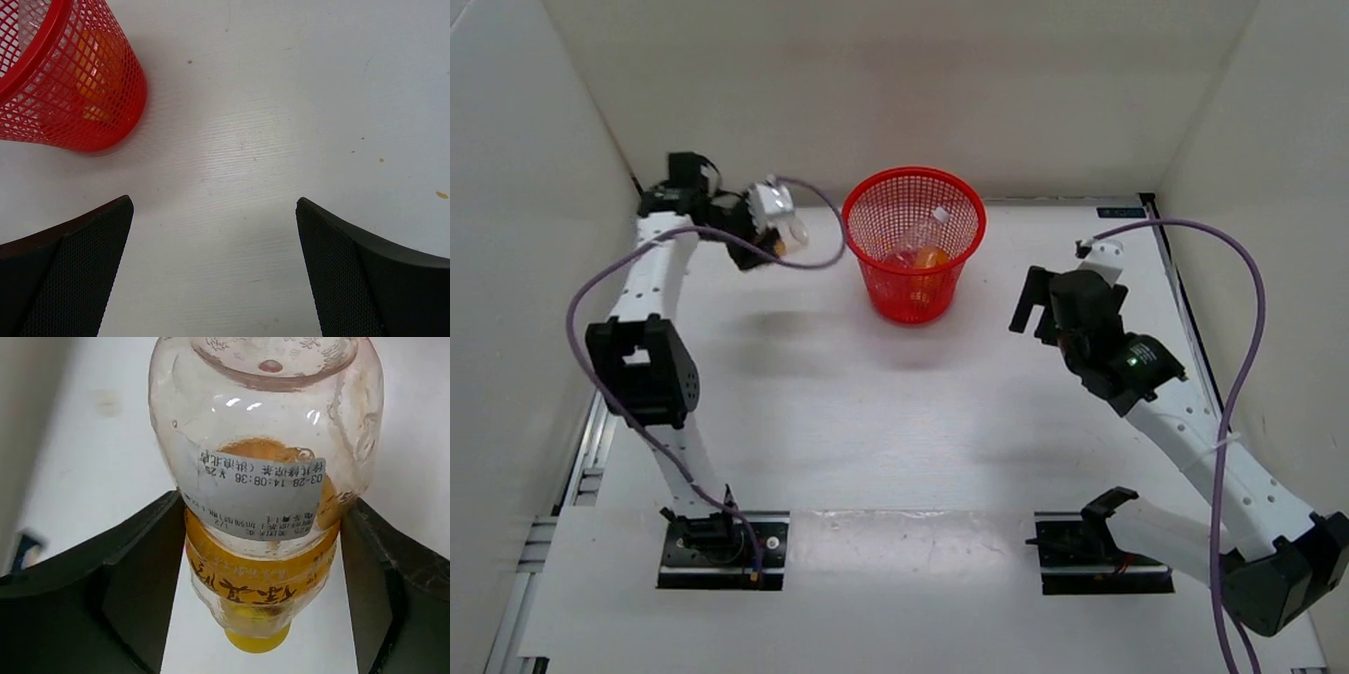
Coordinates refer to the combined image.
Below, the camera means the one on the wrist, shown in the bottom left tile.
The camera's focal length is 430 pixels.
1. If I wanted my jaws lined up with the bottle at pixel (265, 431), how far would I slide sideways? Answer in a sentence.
I'd say 0.1in to the right.
